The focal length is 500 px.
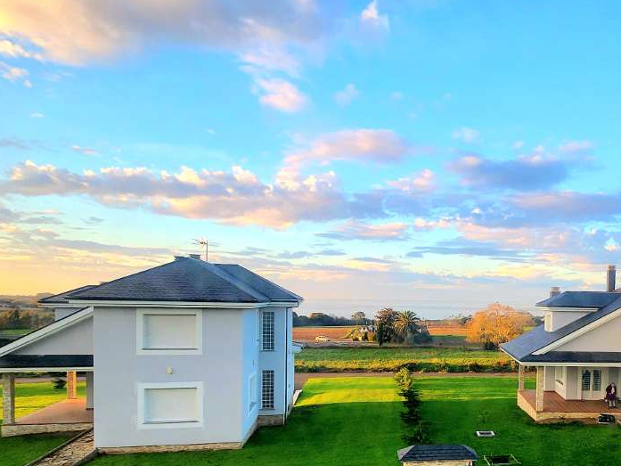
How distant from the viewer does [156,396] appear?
1751 centimetres

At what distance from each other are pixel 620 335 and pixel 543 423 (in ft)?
17.1

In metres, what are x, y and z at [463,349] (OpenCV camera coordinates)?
(13.77, 10.50, 41.55)

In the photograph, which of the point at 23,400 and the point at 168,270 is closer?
the point at 168,270

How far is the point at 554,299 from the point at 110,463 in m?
19.6

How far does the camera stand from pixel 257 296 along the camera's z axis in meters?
19.2

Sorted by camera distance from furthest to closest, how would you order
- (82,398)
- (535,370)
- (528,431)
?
(535,370), (82,398), (528,431)

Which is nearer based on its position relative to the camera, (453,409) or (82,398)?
(453,409)

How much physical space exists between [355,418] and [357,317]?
127 feet

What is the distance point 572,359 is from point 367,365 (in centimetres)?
1929

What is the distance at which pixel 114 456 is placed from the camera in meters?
16.8

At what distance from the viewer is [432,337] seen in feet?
154

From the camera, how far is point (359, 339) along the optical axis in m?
46.5

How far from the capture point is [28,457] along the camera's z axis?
681 inches

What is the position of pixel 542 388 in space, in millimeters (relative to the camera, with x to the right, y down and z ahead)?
(9446, 6366, 17954)

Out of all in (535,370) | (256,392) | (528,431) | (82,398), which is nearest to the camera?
(528,431)

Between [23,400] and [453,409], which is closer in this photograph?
[453,409]

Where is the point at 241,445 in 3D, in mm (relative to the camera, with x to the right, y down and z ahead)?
(-2149, 7236, 16959)

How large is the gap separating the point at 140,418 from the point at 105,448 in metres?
1.38

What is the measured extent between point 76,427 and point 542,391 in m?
17.7

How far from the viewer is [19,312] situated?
54.2 meters

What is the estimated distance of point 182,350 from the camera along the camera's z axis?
1737 cm

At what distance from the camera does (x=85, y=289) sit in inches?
816
